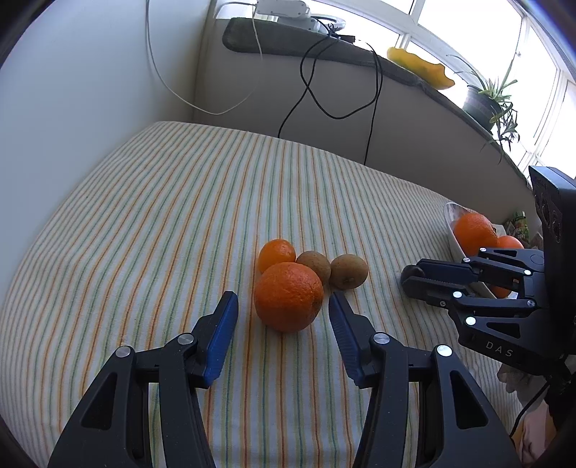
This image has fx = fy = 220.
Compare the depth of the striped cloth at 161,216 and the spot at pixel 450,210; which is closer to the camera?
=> the striped cloth at 161,216
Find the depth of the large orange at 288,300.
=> 104 mm
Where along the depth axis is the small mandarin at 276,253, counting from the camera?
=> 139 mm
